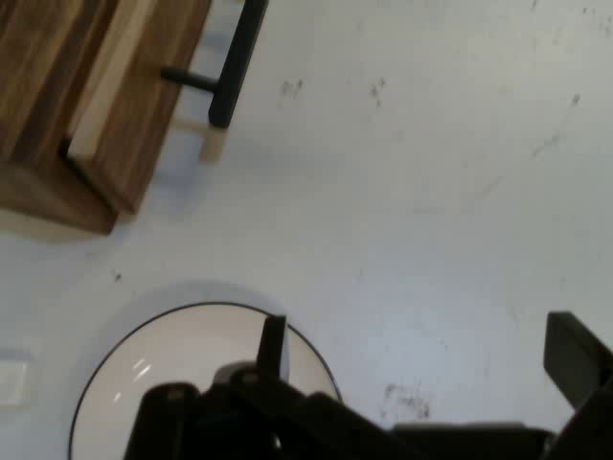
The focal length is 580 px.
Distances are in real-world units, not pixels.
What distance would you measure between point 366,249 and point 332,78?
0.153 m

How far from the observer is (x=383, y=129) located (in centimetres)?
48.3

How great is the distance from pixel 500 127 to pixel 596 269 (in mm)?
136

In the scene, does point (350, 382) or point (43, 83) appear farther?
point (350, 382)

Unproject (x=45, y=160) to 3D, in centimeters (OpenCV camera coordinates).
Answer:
(-15.0, -3.9, 33.4)

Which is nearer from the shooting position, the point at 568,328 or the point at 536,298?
the point at 568,328

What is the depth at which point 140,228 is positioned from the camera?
0.456 meters

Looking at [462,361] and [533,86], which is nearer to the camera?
[462,361]

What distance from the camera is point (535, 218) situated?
1.521 ft

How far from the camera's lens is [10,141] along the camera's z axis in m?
0.325

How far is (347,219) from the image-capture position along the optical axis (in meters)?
0.461

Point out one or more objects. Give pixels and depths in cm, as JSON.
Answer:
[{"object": "box", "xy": [86, 106], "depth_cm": 35.3}, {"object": "plate", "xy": [192, 347], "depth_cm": 42.8}]

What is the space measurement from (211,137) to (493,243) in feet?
0.797

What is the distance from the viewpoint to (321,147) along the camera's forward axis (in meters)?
0.478

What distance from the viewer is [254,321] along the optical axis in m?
0.430

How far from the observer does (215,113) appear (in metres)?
0.411

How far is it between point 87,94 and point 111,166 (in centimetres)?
4.7

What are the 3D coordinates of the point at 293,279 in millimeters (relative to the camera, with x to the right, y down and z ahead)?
(-10, 39, 446)
